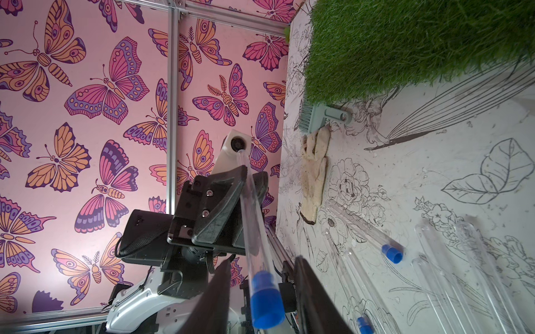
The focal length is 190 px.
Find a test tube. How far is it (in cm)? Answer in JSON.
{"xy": [389, 247], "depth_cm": 24.4}
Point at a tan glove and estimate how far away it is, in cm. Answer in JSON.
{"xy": [315, 143], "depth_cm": 42.4}
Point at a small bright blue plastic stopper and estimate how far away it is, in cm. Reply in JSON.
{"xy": [266, 301], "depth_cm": 8.9}
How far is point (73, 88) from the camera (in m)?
0.601
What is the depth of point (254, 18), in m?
0.676
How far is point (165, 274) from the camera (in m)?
0.282
